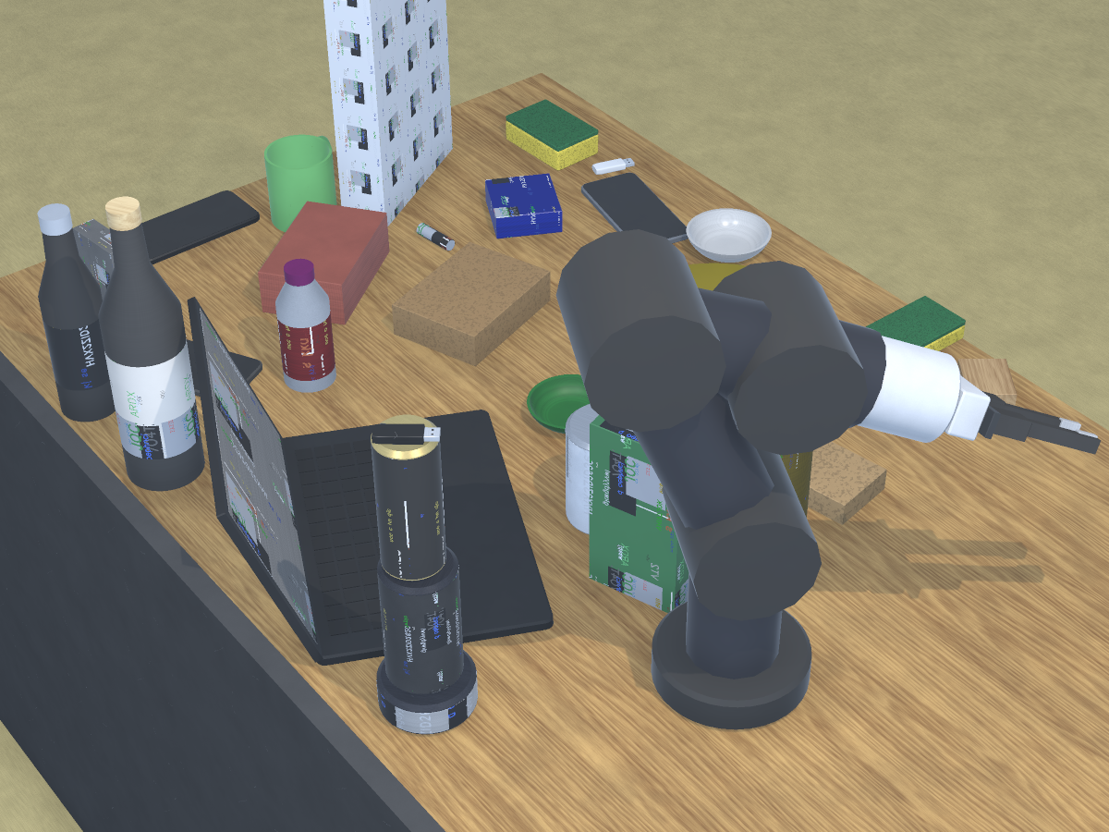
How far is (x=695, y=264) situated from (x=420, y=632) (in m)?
0.719

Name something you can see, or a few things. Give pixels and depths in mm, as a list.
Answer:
- box [523,206]: 2259 mm
- sponge [552,134]: 2376 mm

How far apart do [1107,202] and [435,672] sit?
2.166 metres

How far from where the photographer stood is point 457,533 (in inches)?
72.80

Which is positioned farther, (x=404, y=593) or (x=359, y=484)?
(x=359, y=484)

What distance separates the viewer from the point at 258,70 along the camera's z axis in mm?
3830

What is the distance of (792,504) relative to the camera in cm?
157.8

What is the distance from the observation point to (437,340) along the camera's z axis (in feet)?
6.831

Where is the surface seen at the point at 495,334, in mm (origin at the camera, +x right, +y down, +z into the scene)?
(-62, -86, 2084)

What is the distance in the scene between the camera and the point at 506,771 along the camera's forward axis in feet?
5.371

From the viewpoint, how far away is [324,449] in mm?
1946

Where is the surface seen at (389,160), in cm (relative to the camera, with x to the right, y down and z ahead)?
(-18.6, -28.9, 224.2)

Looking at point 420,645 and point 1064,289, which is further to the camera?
point 1064,289

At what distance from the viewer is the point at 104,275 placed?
83.64 inches

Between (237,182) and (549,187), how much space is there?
1.349 m

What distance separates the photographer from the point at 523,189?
2.287 meters

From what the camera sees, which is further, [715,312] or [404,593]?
[404,593]

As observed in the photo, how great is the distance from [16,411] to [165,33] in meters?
2.230
